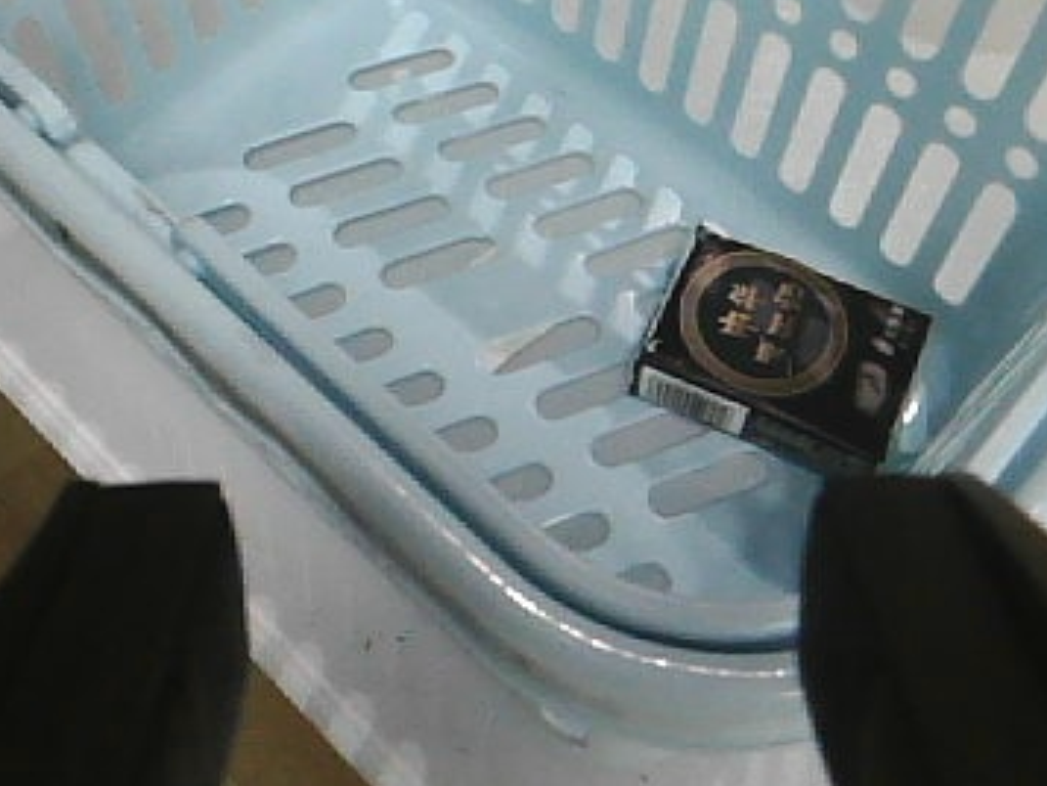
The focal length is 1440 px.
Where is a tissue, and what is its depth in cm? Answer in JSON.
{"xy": [784, 347], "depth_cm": 40.9}
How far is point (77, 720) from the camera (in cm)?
8.3
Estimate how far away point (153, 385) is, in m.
0.434
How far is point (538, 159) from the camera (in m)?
0.479
